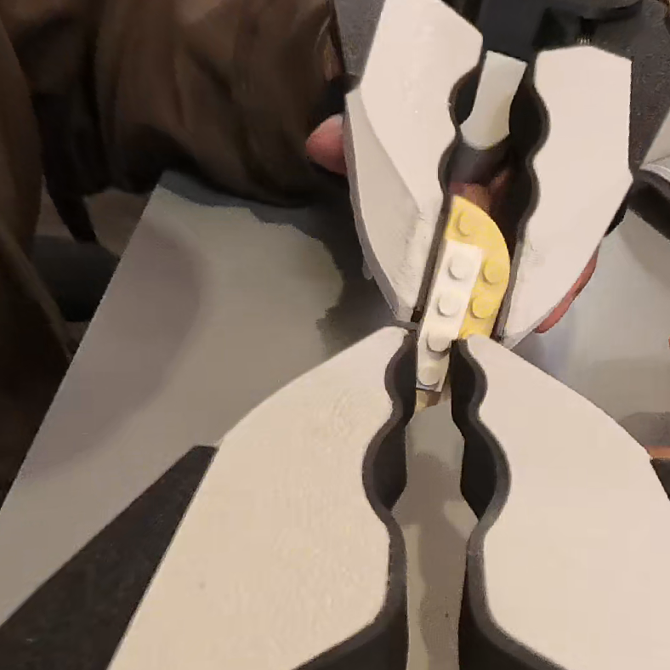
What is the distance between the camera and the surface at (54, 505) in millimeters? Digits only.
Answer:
238
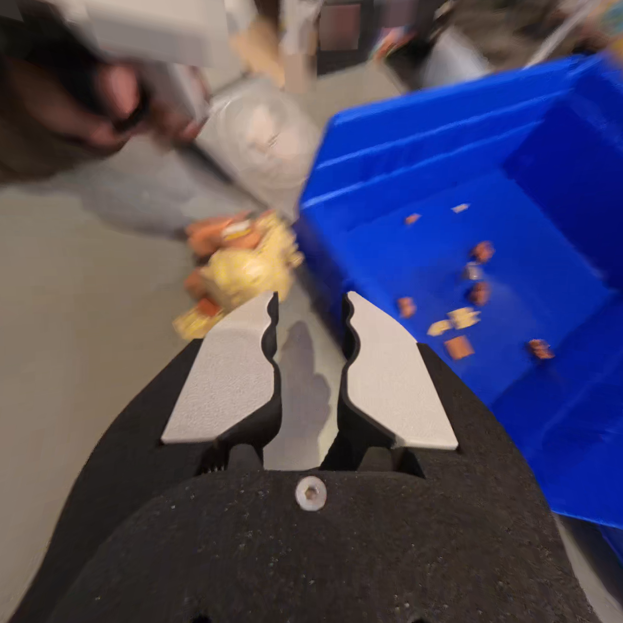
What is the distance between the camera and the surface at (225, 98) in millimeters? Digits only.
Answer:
270
